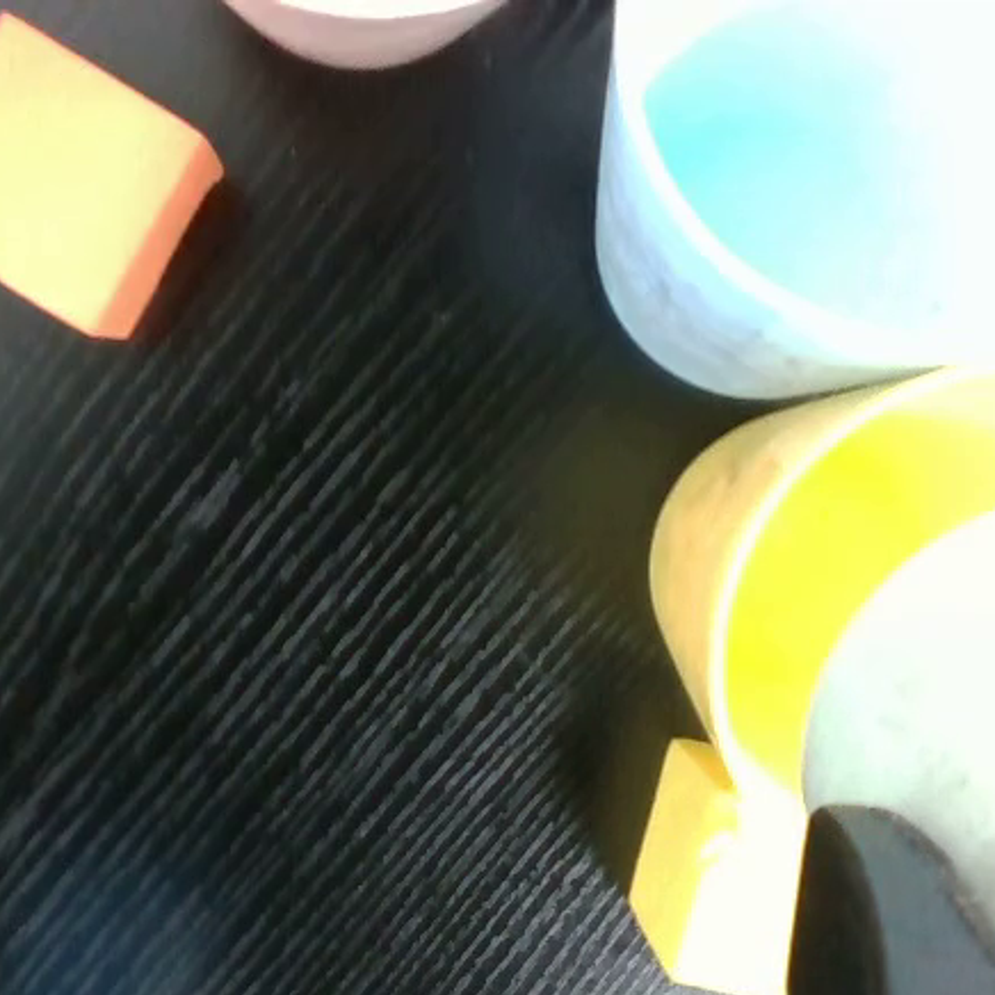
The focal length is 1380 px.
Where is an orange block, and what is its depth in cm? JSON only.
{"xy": [62, 174], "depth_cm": 22.6}
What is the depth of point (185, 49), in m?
0.267
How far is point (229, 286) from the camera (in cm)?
27.4
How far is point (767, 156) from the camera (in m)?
0.257
